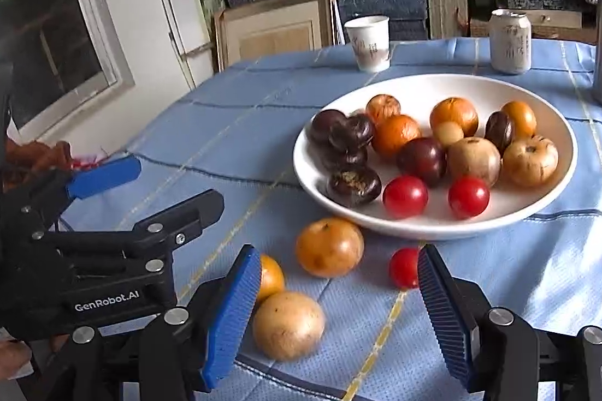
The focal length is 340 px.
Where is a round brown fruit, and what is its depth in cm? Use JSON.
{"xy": [331, 243], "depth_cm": 20.9}
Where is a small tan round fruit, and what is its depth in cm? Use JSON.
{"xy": [288, 322], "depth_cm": 17.2}
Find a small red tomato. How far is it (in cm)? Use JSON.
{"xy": [467, 194], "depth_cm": 22.0}
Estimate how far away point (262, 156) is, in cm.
38.2
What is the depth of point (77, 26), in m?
1.02
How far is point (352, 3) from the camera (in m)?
1.35
